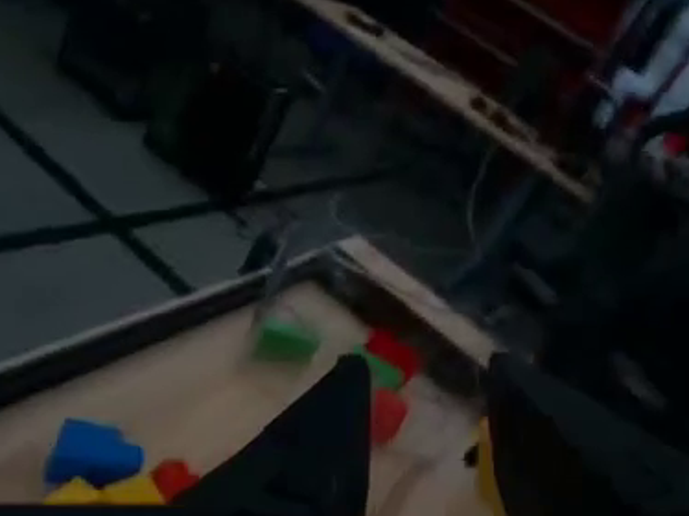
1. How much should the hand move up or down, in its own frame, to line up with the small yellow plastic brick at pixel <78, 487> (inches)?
The gripper should go 8.2 inches down.
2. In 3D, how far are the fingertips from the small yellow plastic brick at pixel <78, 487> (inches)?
It's 14.8 inches.
